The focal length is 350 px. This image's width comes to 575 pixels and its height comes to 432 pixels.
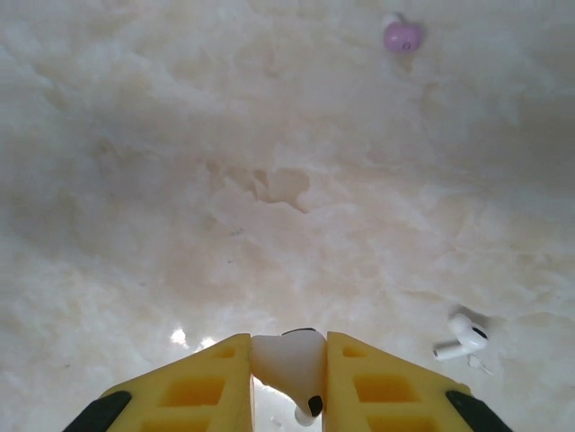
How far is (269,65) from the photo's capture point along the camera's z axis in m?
0.24

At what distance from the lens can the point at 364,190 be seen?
226mm

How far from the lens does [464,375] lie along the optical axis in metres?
0.21

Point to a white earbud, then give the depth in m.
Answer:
[283,355], 0.082 m

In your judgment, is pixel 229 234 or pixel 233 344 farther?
pixel 229 234

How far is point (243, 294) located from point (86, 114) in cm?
19.0

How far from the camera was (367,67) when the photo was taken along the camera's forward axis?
227 mm

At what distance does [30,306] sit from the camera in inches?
11.32

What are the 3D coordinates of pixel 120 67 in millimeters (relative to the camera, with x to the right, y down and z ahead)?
(-130, -118, 272)

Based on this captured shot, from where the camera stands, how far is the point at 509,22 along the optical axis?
0.21m

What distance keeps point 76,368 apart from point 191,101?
22.5 centimetres

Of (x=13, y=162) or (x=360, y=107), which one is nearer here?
(x=360, y=107)

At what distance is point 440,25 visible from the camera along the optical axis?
21.7 centimetres

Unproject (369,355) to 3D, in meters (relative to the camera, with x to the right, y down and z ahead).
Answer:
(0.018, 0.030, 0.077)

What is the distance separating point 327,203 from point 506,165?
4.26 inches

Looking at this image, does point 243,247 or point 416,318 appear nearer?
point 416,318

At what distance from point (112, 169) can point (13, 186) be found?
3.90 inches

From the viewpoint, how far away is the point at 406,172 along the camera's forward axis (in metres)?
0.22
